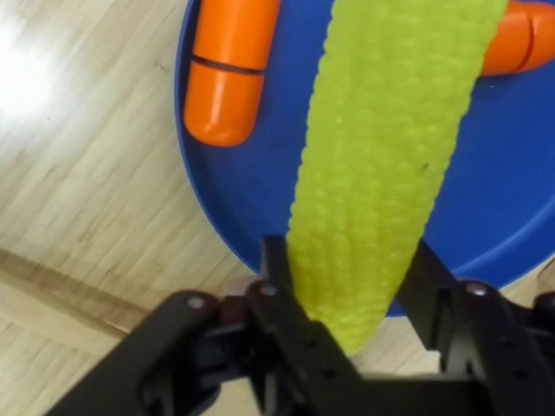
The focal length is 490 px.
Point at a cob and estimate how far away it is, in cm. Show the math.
Pixel: (397, 112)
Edge pixels: (308, 112), (448, 165)
Size in pixels = sqrt((448 - 308)^2 + (165 - 112)^2) = 150 px
True size ≈ 4.1 cm
Distance from the camera = focal length * true size / size in pixels = 490 * 4.1 / 150 = 13.4 cm
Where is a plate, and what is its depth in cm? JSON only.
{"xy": [550, 158], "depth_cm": 28.7}
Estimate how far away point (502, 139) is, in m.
0.279
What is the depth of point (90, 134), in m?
0.234
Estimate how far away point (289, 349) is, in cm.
9.4
